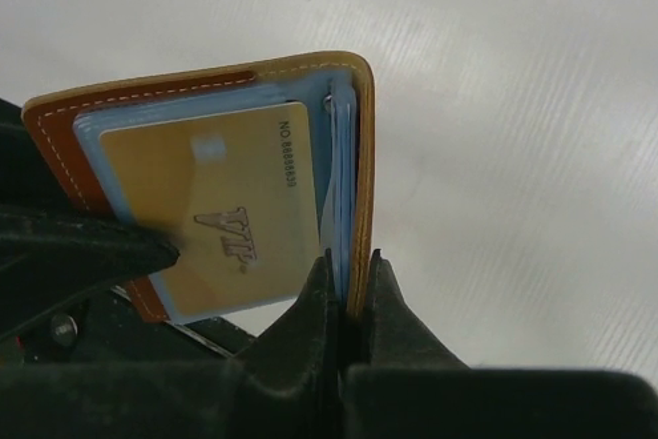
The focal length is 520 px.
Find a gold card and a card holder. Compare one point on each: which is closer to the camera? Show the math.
Gold card: pixel (221, 181), depth: about 15.3 cm
Card holder: pixel (64, 121), depth: about 13.1 cm
Comparison: 13.1 < 15.3
Closer: card holder
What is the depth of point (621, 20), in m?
0.328
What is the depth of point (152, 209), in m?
0.153
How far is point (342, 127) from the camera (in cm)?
13.8
